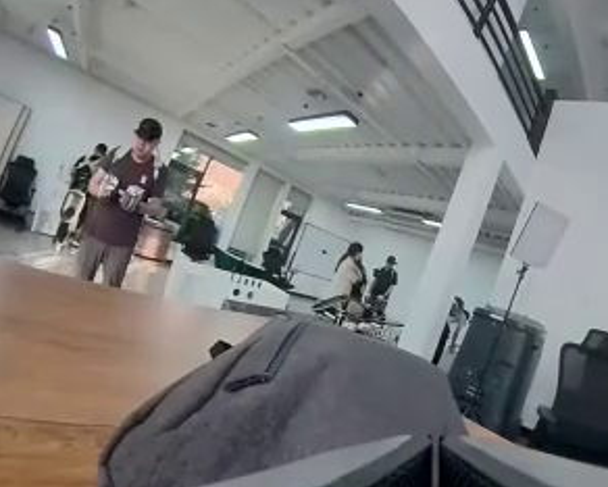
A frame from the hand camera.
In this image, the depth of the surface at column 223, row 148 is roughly 6108 mm.
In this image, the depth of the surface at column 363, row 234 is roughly 5311 mm.
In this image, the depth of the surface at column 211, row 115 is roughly 5243 mm.
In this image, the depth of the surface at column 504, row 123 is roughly 2324 mm.
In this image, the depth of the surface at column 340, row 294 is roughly 3888 mm.
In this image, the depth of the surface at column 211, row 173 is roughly 5932 mm.
